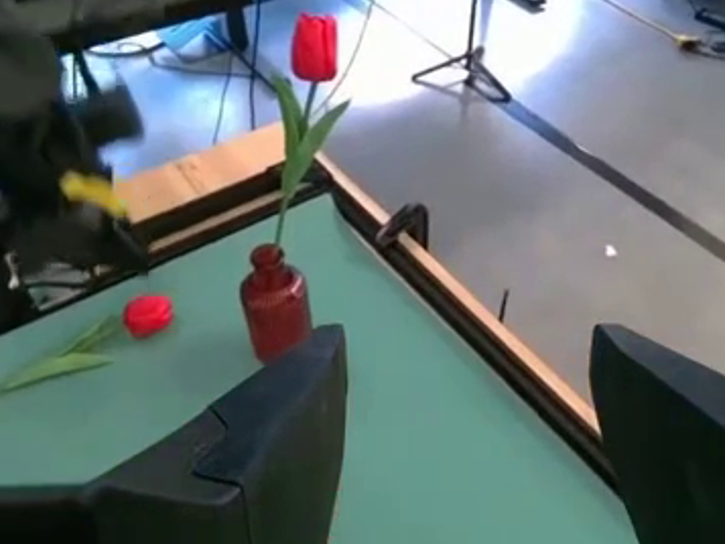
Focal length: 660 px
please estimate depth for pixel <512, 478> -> 55.8 centimetres
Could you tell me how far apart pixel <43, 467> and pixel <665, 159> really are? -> 224.3 centimetres
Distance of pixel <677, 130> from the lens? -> 239.3 centimetres
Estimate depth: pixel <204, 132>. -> 243.0 centimetres
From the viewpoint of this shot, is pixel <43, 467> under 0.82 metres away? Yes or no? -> Yes
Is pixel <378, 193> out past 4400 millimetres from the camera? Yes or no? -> No
